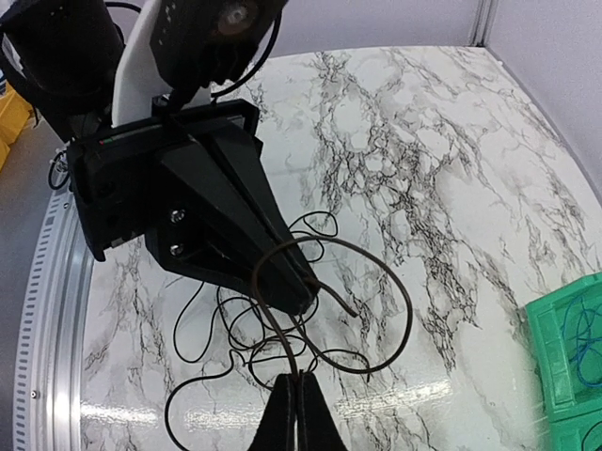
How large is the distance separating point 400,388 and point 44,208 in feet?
1.810

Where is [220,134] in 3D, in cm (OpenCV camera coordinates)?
(-3.1, -3.8, 13.4)

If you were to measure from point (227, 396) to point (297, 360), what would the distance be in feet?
0.244

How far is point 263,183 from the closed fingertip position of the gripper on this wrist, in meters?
0.079

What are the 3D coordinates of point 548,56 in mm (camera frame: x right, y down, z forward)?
(448, -291, 392)

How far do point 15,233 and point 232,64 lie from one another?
531 mm

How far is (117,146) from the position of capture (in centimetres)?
11.0

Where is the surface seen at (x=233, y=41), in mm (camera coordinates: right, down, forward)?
(-20, -62, 98)

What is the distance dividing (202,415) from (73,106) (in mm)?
272

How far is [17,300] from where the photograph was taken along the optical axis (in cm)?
33.7

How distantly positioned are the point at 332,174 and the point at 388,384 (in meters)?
0.244

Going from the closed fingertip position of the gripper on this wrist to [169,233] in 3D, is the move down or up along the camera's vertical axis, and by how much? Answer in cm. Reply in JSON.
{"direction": "up", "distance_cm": 4.7}

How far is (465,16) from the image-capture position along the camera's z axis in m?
0.536

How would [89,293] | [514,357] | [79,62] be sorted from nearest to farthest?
[79,62] → [514,357] → [89,293]

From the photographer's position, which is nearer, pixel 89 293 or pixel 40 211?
pixel 89 293

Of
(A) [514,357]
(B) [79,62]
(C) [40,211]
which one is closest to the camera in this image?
(B) [79,62]

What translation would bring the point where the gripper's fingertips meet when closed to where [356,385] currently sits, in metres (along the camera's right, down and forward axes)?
(0.055, 0.094, 0.169)

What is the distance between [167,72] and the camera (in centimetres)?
9.8

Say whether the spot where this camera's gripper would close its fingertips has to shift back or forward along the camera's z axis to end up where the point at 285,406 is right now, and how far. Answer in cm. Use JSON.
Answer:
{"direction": "back", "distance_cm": 2.0}

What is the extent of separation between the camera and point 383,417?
0.244 meters

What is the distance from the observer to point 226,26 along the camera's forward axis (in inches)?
3.55

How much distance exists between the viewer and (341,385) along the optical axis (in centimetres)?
26.4

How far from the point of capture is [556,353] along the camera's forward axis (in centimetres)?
21.0

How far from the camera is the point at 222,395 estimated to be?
0.878ft

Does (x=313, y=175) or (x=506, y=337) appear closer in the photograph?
(x=506, y=337)

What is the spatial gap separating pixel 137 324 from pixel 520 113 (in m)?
0.624

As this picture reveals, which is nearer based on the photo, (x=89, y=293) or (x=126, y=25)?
(x=89, y=293)
